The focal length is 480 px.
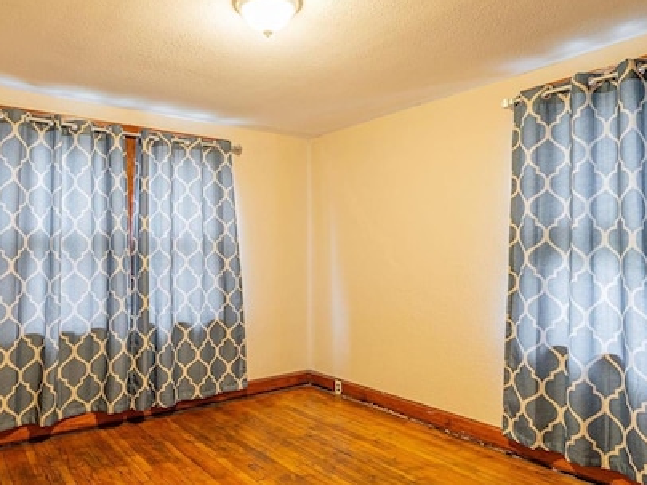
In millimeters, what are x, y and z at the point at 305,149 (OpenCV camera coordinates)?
(-193, -887, 4662)

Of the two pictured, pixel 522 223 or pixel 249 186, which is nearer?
pixel 522 223

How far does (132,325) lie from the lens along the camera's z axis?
3.40m

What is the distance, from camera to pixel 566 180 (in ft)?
9.18

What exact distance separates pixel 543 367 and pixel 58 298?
3039 millimetres

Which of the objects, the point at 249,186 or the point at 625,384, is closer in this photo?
the point at 625,384

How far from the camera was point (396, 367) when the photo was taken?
3.82 m

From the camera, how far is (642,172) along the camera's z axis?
2.52m

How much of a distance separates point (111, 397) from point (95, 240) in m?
1.12

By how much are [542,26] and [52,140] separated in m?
2.96

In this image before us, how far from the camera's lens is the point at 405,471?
275 cm

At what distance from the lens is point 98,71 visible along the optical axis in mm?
2799

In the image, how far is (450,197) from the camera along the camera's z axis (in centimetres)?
348

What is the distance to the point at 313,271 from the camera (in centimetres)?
462

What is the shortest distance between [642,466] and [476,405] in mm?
1002

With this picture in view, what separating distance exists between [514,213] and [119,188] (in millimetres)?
2651

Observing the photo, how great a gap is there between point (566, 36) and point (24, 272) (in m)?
3.40

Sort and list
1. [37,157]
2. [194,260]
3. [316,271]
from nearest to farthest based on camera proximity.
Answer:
[37,157] < [194,260] < [316,271]

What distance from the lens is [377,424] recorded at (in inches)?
138

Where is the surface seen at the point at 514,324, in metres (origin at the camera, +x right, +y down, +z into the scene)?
(1.13, 0.49, 2.97)

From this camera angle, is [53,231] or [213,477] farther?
[53,231]

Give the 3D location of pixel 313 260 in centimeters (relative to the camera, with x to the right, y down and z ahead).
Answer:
(-11, 17, 462)

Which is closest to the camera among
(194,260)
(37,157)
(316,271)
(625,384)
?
(625,384)
